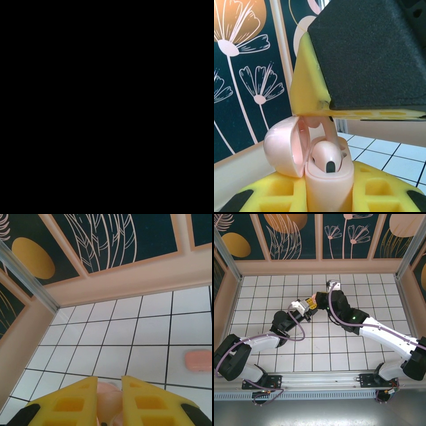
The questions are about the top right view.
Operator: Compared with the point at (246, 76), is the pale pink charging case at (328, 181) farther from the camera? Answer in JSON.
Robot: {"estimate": false}
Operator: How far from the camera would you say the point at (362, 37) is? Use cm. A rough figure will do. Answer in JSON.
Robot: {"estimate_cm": 6}
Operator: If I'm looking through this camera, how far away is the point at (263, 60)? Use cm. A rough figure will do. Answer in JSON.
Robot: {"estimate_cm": 58}
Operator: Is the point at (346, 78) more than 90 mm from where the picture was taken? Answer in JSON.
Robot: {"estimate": false}
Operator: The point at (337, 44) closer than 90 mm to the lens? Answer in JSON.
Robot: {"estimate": true}
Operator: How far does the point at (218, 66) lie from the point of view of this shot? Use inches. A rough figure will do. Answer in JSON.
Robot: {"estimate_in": 19}
